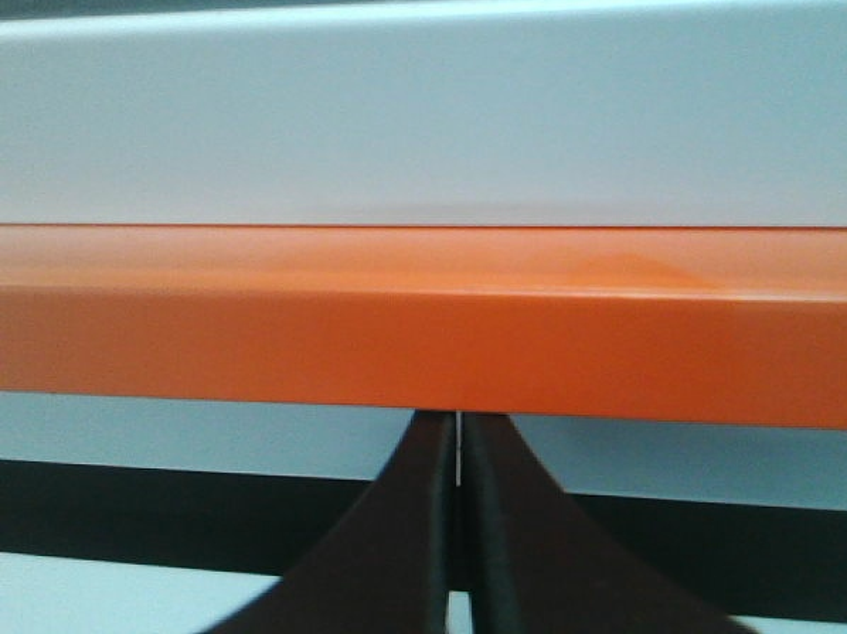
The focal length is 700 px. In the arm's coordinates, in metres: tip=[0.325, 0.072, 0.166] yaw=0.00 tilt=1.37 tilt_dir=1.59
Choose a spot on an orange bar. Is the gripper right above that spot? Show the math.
Orange bar: pixel (741, 326)
Spot straight below the gripper: (455, 444)
Gap right in the picture ≈ 0.042 m
Gap up in the picture ≈ -0.005 m, ignoring height (the point only appears above the landing spot because of the viewpoint)
Picture right, in the arm's axes = (cos(yaw), sin(yaw)) = (cos(0.00), sin(0.00)) = (1.000, 0.000)
Picture up, in the arm's axes = (-sin(yaw), cos(yaw)) = (0.000, 1.000)
Move = gap right × picture right + gap up × picture up = 0.042 × (1.000, 0.000) + (-0.005) × (0.000, 1.000) = (0.042, -0.005) m
Goal = tip + move = (0.325, 0.072) + (0.042, -0.005) = (0.367, 0.067) m
Length of the move = √(0.042² + (-0.005)²) = 0.042 m
Lined up (within 0.02 m)? 0.042 ≥ 0.02, so no
